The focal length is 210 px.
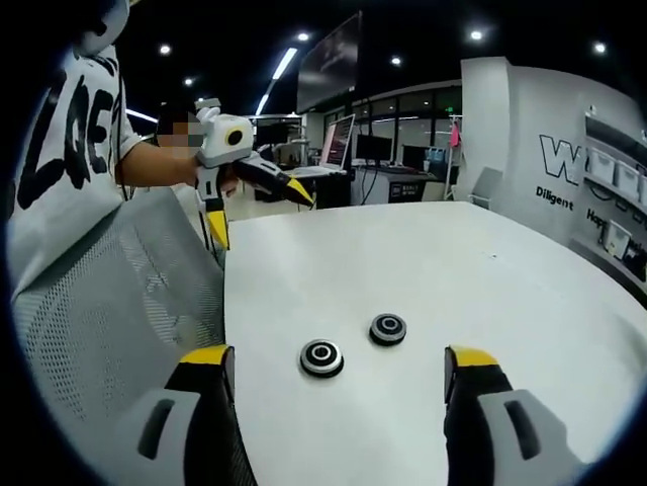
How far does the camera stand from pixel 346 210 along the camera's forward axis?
731mm

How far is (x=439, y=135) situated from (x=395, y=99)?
1.365 meters

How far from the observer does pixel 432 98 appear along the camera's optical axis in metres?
2.797

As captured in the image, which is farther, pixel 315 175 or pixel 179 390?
pixel 315 175

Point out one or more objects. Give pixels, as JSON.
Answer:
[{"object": "grey mesh chair", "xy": [132, 295]}]

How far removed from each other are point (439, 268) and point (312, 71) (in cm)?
99.6

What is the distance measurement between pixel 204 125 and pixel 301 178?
58.1cm

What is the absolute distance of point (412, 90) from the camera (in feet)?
9.718

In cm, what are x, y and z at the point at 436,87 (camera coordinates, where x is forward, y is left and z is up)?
(256.5, -176.0, 276.6)

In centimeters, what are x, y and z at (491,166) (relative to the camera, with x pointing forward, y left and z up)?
(179.2, -178.5, 93.3)

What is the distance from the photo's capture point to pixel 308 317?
27.3 cm

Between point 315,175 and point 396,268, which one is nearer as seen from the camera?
point 396,268

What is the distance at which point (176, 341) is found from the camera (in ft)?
0.542

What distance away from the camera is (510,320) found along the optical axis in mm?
240

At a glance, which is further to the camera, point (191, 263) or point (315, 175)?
point (315, 175)

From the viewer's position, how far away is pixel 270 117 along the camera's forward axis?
4.089 meters

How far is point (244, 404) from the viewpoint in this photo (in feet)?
0.499

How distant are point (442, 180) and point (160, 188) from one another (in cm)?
276.1
